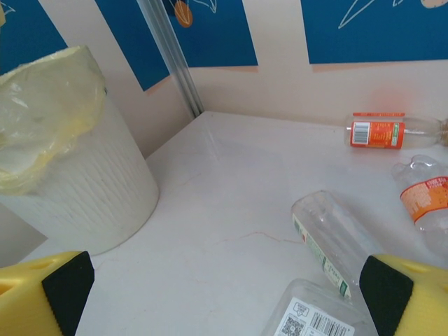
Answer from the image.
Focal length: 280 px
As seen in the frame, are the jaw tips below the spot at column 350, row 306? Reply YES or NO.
NO

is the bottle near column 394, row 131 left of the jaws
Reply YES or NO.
NO

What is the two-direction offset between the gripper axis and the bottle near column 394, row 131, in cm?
right 26.2 cm, down 6.7 cm

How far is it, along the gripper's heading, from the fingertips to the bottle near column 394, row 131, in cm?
33.8 cm

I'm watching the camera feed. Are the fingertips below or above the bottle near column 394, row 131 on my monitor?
below

